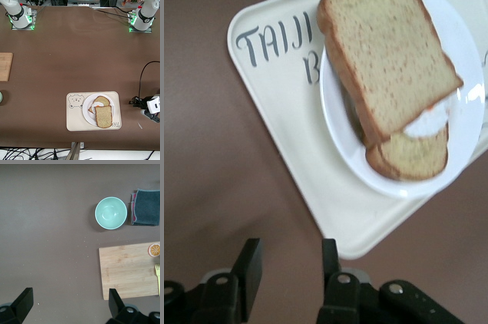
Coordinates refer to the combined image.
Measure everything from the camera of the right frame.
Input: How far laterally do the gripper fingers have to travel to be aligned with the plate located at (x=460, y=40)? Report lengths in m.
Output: Right: 0.185 metres
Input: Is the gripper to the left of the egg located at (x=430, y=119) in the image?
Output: Yes
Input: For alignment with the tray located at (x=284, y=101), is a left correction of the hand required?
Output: Yes
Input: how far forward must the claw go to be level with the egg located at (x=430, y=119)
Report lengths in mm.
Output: 161 millimetres
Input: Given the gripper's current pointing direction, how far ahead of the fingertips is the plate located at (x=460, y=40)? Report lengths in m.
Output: 0.194 metres
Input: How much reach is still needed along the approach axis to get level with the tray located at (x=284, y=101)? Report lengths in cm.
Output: 13.3 centimetres
